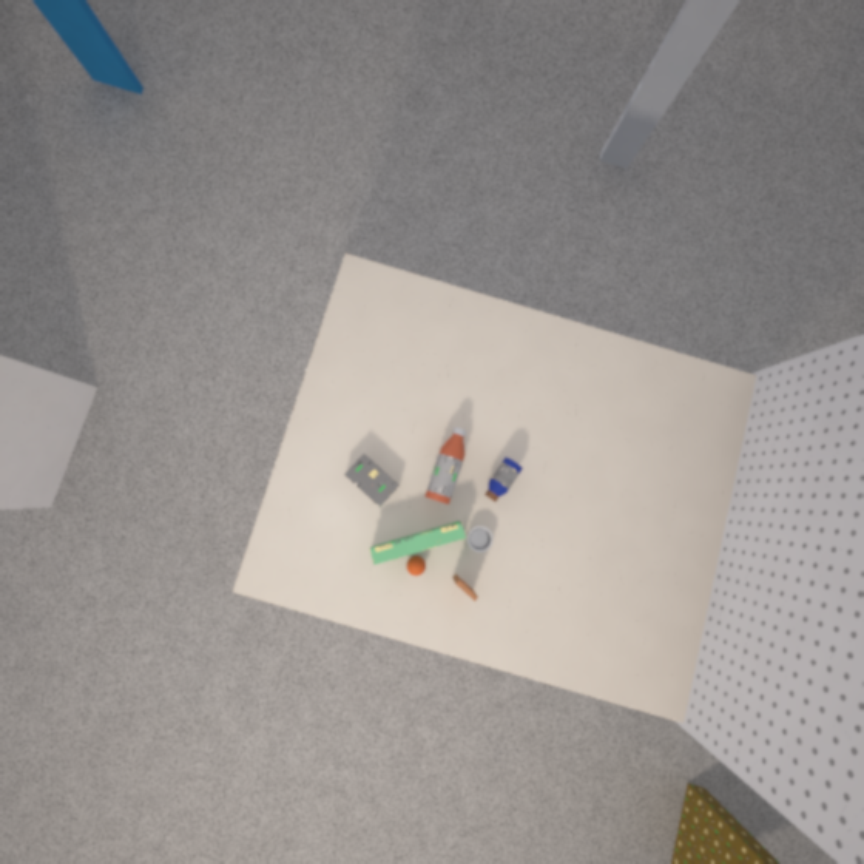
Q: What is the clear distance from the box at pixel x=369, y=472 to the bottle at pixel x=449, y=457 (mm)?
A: 60
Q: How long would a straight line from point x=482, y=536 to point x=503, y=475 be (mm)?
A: 145
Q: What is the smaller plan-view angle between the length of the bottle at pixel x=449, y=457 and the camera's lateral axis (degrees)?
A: 71
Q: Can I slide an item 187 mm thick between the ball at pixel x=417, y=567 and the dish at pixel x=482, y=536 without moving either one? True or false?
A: false
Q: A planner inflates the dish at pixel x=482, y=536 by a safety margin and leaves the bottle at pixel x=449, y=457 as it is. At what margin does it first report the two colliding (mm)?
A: 73
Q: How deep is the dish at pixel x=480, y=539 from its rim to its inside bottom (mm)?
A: 20
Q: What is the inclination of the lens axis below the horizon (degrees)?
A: 83
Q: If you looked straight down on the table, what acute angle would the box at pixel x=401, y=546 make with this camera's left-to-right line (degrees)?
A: 16
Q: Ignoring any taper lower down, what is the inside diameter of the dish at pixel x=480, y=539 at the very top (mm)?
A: 47
